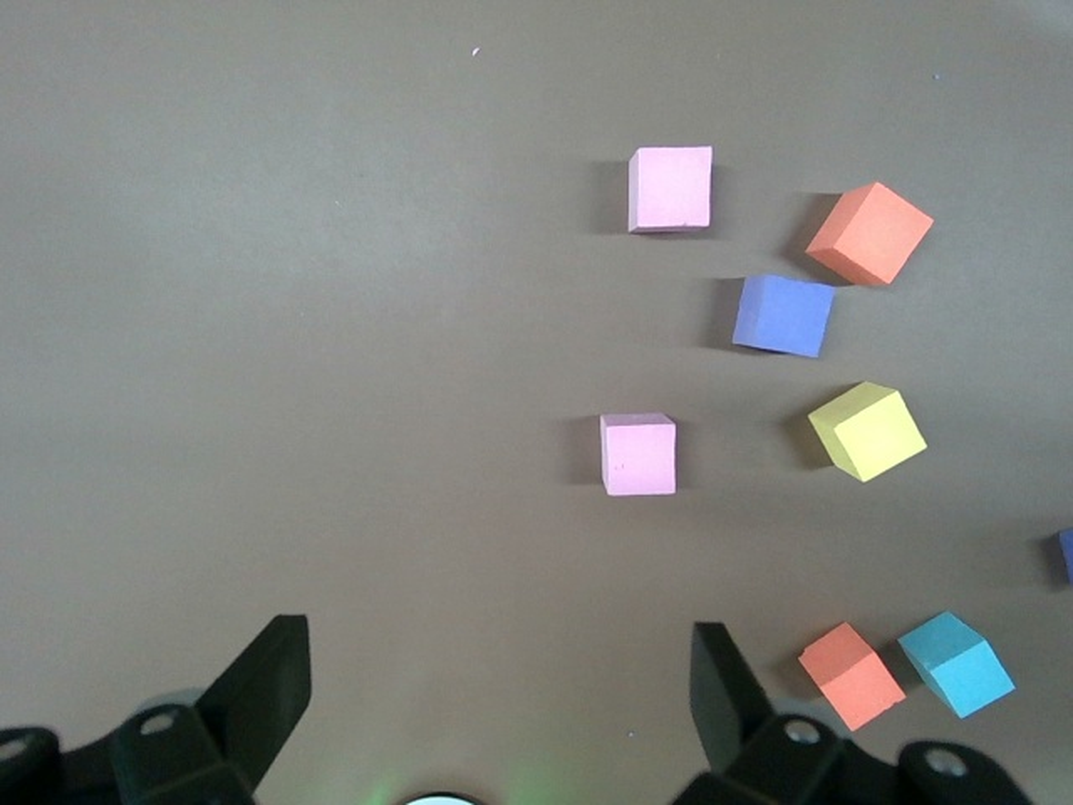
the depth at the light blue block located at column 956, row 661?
Somewhere near 60.6 centimeters.

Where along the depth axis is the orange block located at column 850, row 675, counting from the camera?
It's roughly 61.0 centimeters from the lens.

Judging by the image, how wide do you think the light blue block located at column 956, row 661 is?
Somewhere near 7.0 centimeters.

